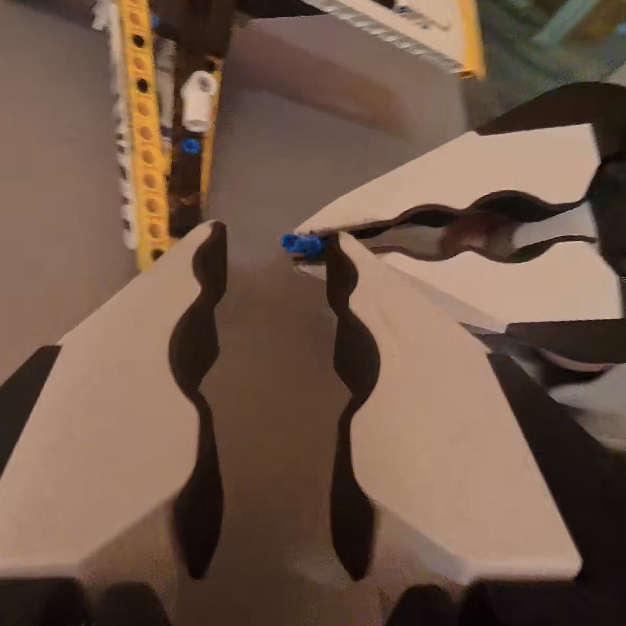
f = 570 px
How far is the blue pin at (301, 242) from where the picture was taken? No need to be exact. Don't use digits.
sixteen centimetres
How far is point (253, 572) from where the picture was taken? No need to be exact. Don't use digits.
seventeen centimetres
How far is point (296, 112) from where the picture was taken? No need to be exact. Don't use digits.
thirty-two centimetres
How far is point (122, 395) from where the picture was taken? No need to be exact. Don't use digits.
nine centimetres
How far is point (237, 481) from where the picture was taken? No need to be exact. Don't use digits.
eighteen centimetres
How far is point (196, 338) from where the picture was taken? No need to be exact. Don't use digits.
ten centimetres
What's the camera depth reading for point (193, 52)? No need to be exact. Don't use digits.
seventeen centimetres
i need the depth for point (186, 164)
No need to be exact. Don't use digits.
sixteen centimetres
